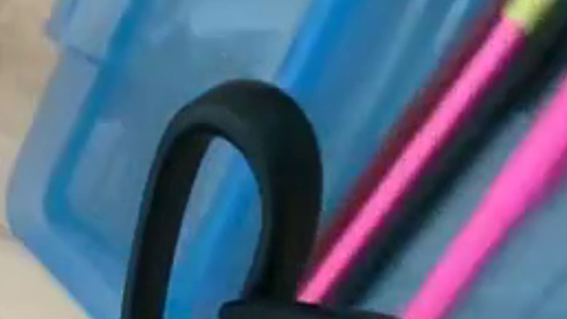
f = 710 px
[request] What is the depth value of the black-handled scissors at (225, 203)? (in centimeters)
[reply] Maybe 27.6 centimeters.
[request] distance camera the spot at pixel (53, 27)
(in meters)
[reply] It's roughly 0.365 meters from the lens.
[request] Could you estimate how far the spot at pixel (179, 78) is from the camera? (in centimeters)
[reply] 32.3 centimeters from the camera.
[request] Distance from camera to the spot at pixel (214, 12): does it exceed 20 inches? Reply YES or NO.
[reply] NO
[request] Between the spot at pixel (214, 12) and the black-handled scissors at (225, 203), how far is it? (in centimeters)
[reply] Estimated: 9.2 centimeters.
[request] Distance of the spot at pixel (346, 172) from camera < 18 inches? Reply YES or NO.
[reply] YES
